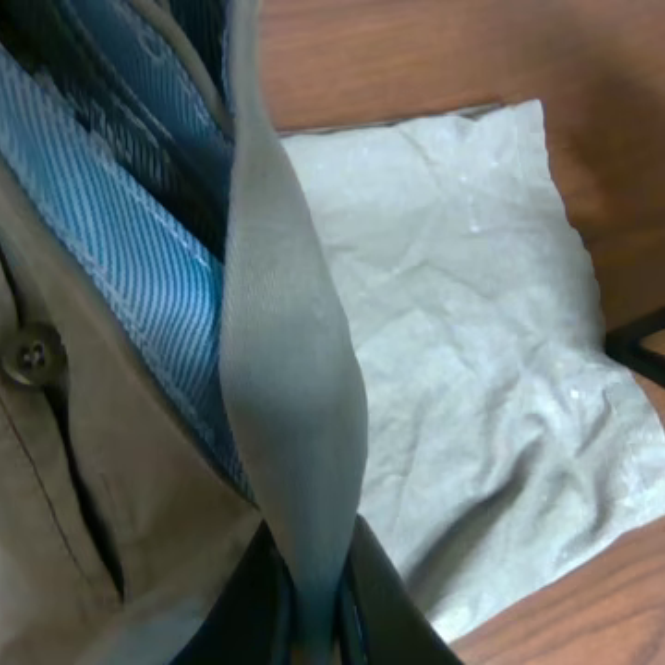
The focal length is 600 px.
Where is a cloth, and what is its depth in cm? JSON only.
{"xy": [521, 470], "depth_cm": 31.1}
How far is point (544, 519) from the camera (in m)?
0.302
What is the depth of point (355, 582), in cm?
7.0
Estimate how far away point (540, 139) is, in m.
0.363
